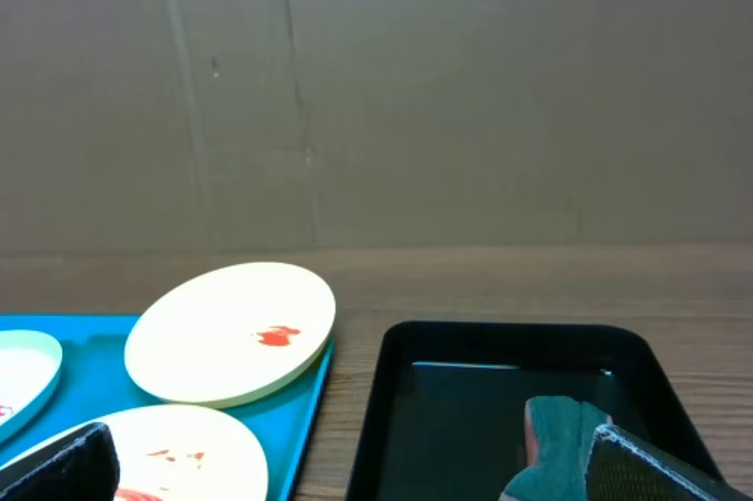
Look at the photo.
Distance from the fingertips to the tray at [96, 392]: 39cm.
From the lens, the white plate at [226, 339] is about 45cm away.
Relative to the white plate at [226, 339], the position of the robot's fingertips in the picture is lower.
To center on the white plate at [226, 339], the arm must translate left.
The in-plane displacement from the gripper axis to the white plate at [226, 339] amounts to 11cm to the left and 17cm down.
